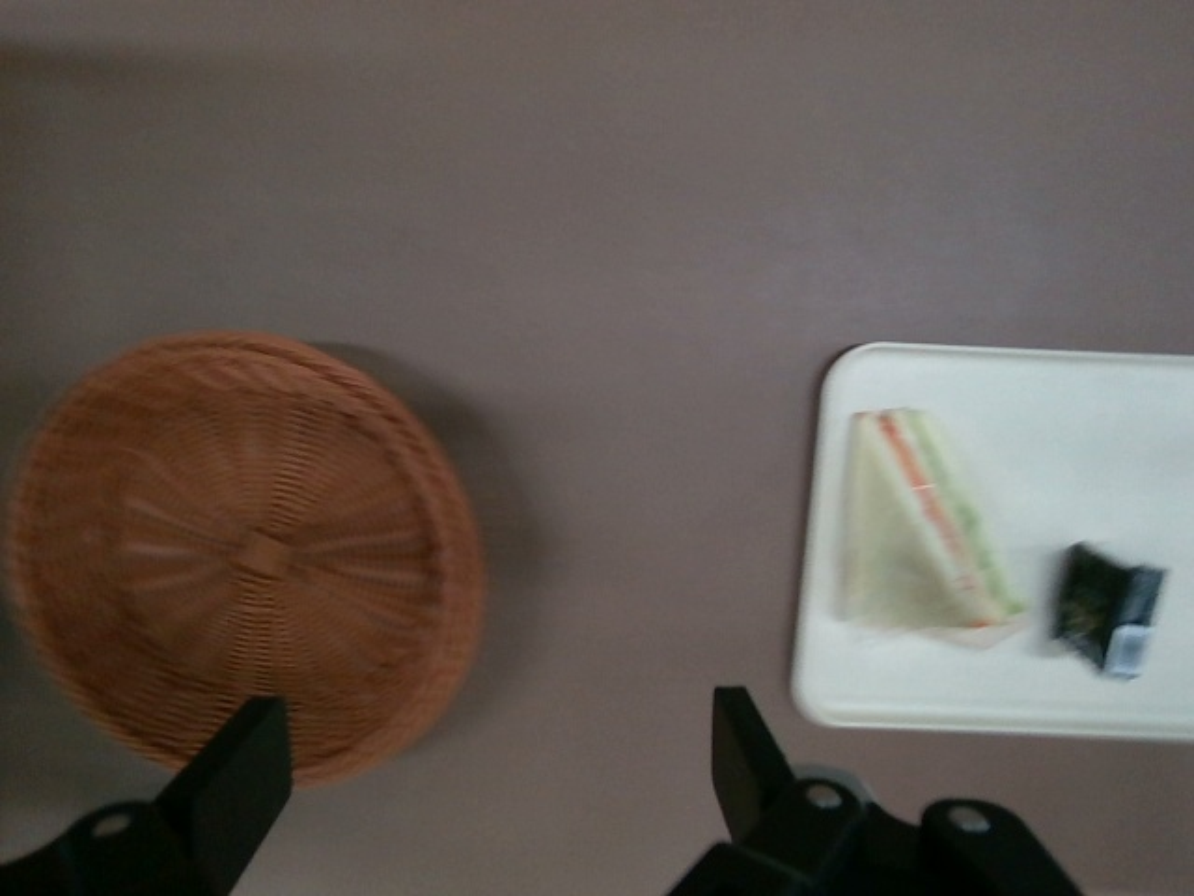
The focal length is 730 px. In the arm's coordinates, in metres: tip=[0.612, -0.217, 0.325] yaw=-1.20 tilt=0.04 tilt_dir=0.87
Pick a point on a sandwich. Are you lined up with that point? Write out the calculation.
Sandwich: at (924, 523)
Going straight down, the gripper lands at: (589, 471)
Error right in the picture ≈ 0.224 m
Error up in the picture ≈ -0.038 m
Picture right, in the arm's axes = (cos(yaw), sin(yaw)) = (cos(-1.20), sin(-1.20)) = (0.362, -0.932)
Picture up, in the arm's axes = (-sin(yaw), cos(yaw)) = (0.932, 0.362)
Move = error right × picture right + error up × picture up = 0.224 × (0.362, -0.932) + (-0.038) × (0.932, 0.362) = (0.046, -0.223) m
Goal = tip + move = (0.612, -0.217) + (0.046, -0.223) = (0.658, -0.440) m
Distance to move = √(0.046² + (-0.223)²) = 0.228 m
Lined up (within 0.02 m)? 0.228 ≥ 0.02, so no
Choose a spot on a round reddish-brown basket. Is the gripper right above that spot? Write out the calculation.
Round reddish-brown basket: at (243, 544)
Going straight down, the gripper lands at: (589, 471)
Error right in the picture ≈ -0.232 m
Error up in the picture ≈ -0.046 m
Picture right, in the arm's axes = (cos(yaw), sin(yaw)) = (cos(-1.20), sin(-1.20)) = (0.362, -0.932)
Picture up, in the arm's axes = (-sin(yaw), cos(yaw)) = (0.932, 0.362)
Move = error right × picture right + error up × picture up = -0.232 × (0.362, -0.932) + (-0.046) × (0.932, 0.362) = (-0.127, 0.200) m
Goal = tip + move = (0.612, -0.217) + (-0.127, 0.200) = (0.485, -0.017) m
Distance to move = √((-0.127)² + 0.200²) = 0.237 m
Lined up (within 0.02 m)? 0.237 ≥ 0.02, so no
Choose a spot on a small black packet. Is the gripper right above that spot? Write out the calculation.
Small black packet: at (1110, 605)
Going straight down, the gripper lands at: (589, 471)
Error right in the picture ≈ 0.327 m
Error up in the picture ≈ -0.082 m
Picture right, in the arm's axes = (cos(yaw), sin(yaw)) = (cos(-1.20), sin(-1.20)) = (0.362, -0.932)
Picture up, in the arm's axes = (-sin(yaw), cos(yaw)) = (0.932, 0.362)
Move = error right × picture right + error up × picture up = 0.327 × (0.362, -0.932) + (-0.082) × (0.932, 0.362) = (0.042, -0.334) m
Goal = tip + move = (0.612, -0.217) + (0.042, -0.334) = (0.654, -0.551) m
Distance to move = √(0.042² + (-0.334)²) = 0.337 m
Lined up (within 0.02 m)? 0.337 ≥ 0.02, so no
